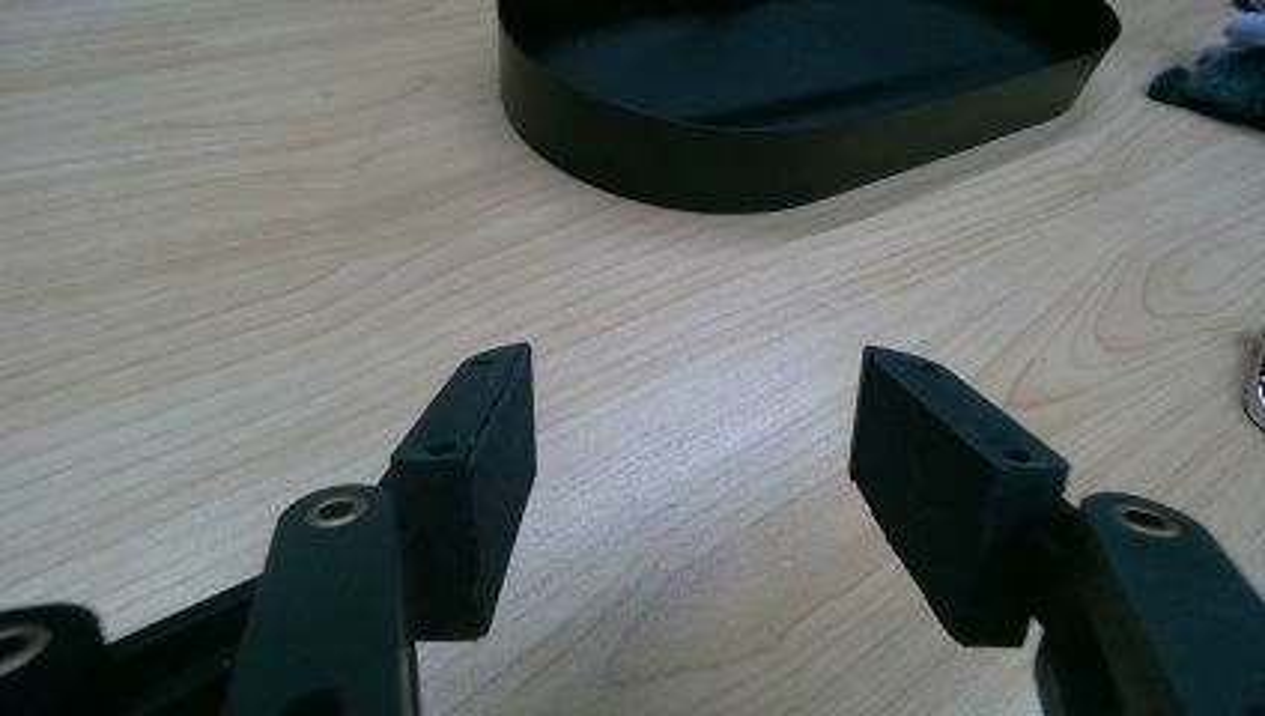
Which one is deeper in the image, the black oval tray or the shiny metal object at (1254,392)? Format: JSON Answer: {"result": "black oval tray"}
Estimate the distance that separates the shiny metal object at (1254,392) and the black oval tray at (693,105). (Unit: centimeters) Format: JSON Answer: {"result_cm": 20.2}
